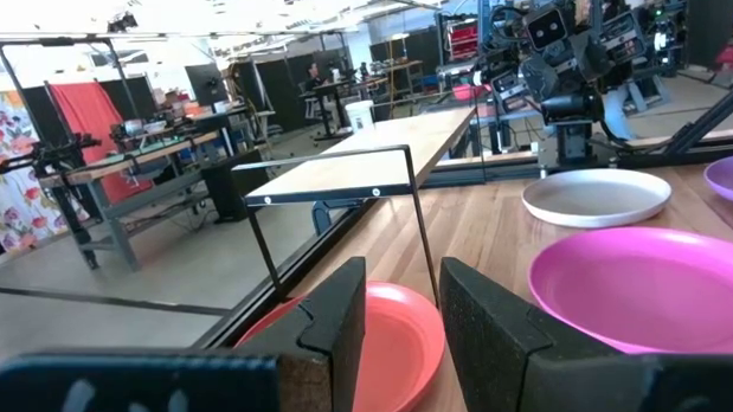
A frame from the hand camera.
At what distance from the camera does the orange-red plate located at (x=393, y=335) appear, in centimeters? Estimated at 37.2 centimeters.
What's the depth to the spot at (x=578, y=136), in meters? The spot at (x=578, y=136) sits about 0.650 meters away.
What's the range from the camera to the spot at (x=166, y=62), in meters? Close to 4.552 meters.
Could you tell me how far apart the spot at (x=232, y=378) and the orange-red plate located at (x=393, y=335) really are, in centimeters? Estimated: 35.7 centimeters.
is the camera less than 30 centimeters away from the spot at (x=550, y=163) No.
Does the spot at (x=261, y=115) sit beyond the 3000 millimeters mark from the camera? Yes.
